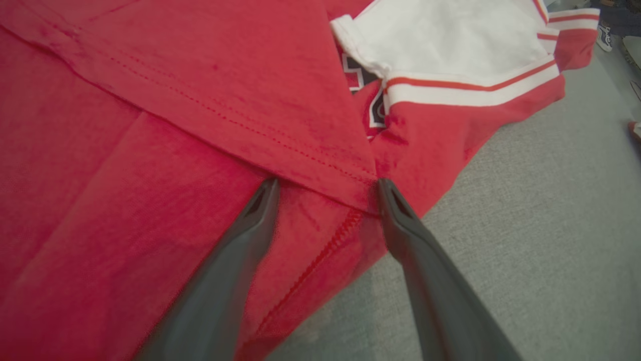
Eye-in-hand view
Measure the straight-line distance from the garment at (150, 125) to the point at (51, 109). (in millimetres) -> Approximately 38 millimetres.
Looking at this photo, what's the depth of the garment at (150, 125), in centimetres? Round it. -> Approximately 10 centimetres.
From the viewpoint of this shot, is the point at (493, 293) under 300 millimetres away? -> Yes.
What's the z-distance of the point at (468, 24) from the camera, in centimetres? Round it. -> Approximately 16 centimetres.
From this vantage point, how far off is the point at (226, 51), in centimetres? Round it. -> Approximately 11 centimetres.
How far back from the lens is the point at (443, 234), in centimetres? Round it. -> Approximately 13 centimetres.
